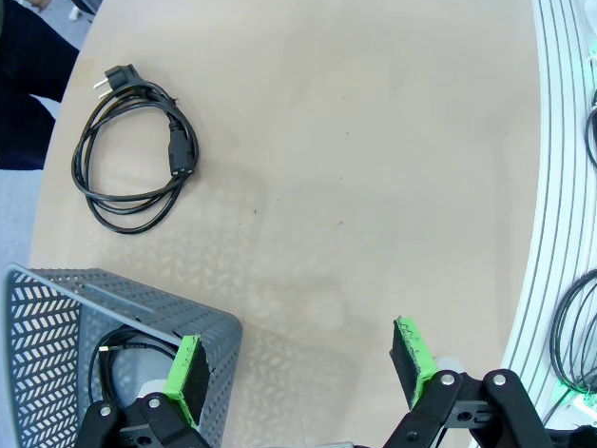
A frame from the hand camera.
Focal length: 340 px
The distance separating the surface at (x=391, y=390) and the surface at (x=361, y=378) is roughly 0.035 m.
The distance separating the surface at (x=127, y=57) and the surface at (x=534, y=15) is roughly 0.527 m.
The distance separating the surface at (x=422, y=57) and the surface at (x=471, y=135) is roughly 0.099 m.
